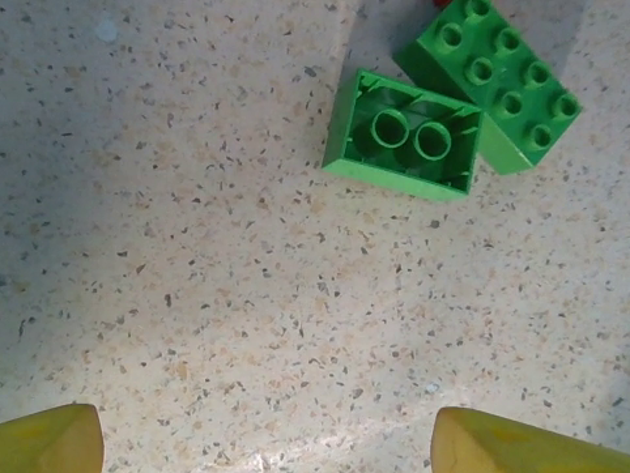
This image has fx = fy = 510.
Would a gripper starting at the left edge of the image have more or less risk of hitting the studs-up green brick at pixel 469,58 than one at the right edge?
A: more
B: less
B: less
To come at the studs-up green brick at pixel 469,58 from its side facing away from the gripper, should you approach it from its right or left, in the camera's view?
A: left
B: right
B: right
